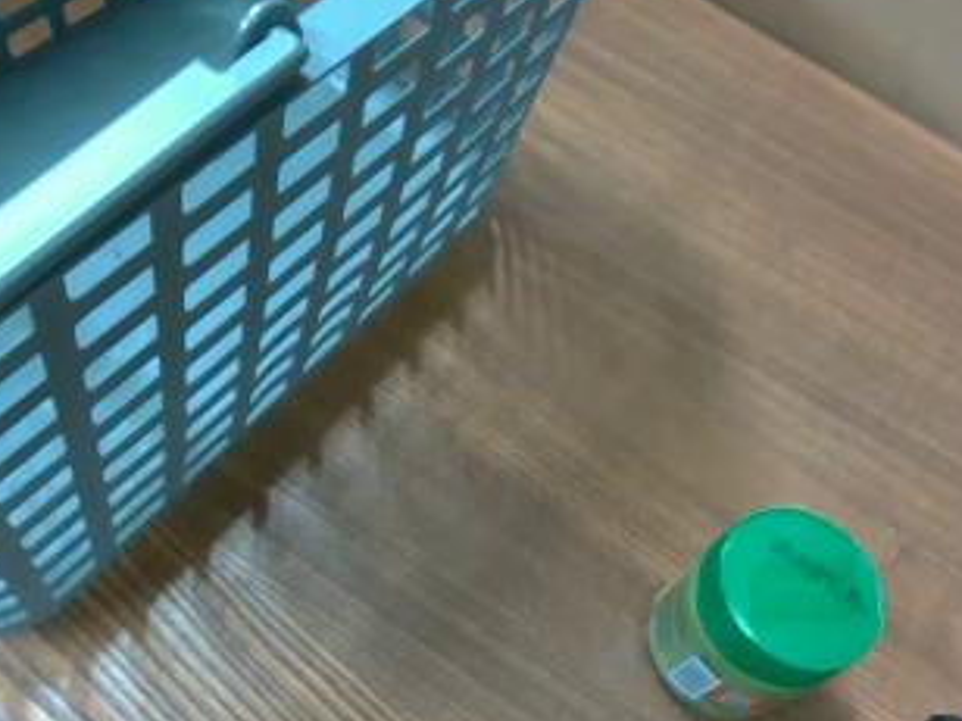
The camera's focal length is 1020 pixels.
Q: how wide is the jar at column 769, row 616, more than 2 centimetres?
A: yes
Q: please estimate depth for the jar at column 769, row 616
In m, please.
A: 0.375 metres
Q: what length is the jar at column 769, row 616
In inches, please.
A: 3.9 inches
